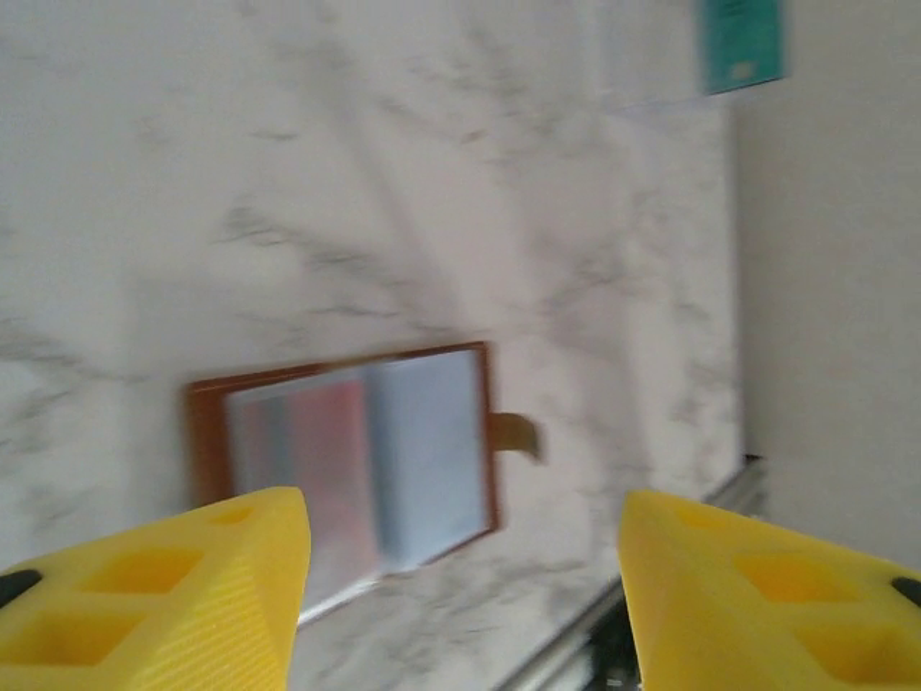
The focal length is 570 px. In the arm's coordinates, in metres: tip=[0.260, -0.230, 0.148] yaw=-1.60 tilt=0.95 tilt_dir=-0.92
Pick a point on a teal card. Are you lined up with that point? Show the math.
Teal card: pixel (743, 43)
Spot straight below the gripper: (161, 432)
Error right in the image ≈ 0.357 m
Error up in the image ≈ 0.254 m
Image right, in the arm's axes = (cos(yaw), sin(yaw)) = (cos(-1.60), sin(-1.60)) = (-0.029, -1.000)
Image up, in the arm's axes = (-sin(yaw), cos(yaw)) = (1.000, -0.029)
Move = error right × image right + error up × image up = 0.357 × (-0.029, -1.000) + 0.254 × (1.000, -0.029) = (0.244, -0.364) m
Target = tip + move = (0.260, -0.230) + (0.244, -0.364) = (0.504, -0.594) m
Distance to move = √(0.244² + (-0.364)²) = 0.438 m
Lined up (within 0.02 m)? 0.438 ≥ 0.02, so no
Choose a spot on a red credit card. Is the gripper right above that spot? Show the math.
Red credit card: pixel (324, 464)
Spot straight below the gripper: (161, 432)
Error right in the image ≈ 0.059 m
Error up in the image ≈ -0.016 m
Image right, in the arm's axes = (cos(yaw), sin(yaw)) = (cos(-1.60), sin(-1.60)) = (-0.029, -1.000)
Image up, in the arm's axes = (-sin(yaw), cos(yaw)) = (1.000, -0.029)
Move = error right × image right + error up × image up = 0.059 × (-0.029, -1.000) + (-0.016) × (1.000, -0.029) = (-0.018, -0.059) m
Target = tip + move = (0.260, -0.230) + (-0.018, -0.059) = (0.242, -0.289) m
Distance to move = √((-0.018)² + (-0.059)²) = 0.062 m
Lined up (within 0.02 m)? 0.062 ≥ 0.02, so no
